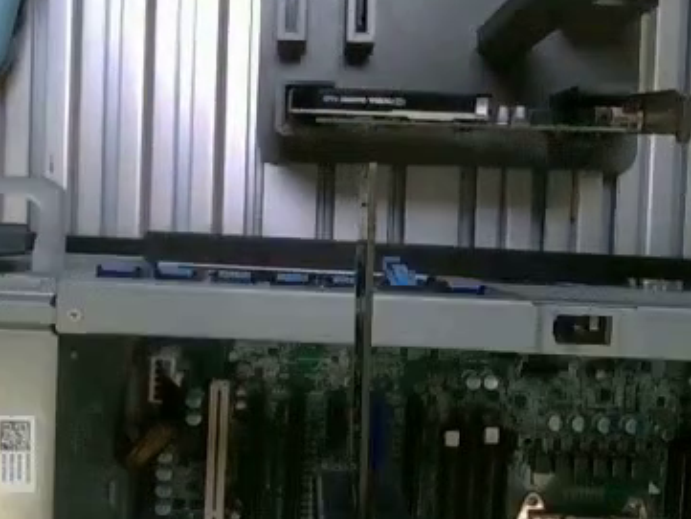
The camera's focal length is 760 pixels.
> Give the depth of the case wall seen at (265, 297) relative to the camera.
Options: 244 mm | 120 mm
244 mm
> What's the distance from my viewpoint to the surface at (56, 502)?
Options: 116 mm | 251 mm
251 mm
> Where along the depth axis is the surface at (89, 361), counting from the camera?
Options: 400 mm | 284 mm
284 mm
> Taking depth into account, what's the distance between the case wall seen at (265, 297) and the surface at (89, 361)?
Options: 87 mm | 44 mm
87 mm
> what is distance of the surface at (540, 487) to the camera
Options: 74 mm | 131 mm | 408 mm | 231 mm
408 mm
> How far into the scene is the surface at (489, 496), counting from the camera?
Options: 200 mm | 406 mm
406 mm
> From this vantage point, how far off is the surface at (626, 269)?
Options: 413 mm | 595 mm
413 mm
> Tell me the distance from the camera to the surface at (4, 157).
Options: 1318 mm | 398 mm | 724 mm | 2397 mm
398 mm
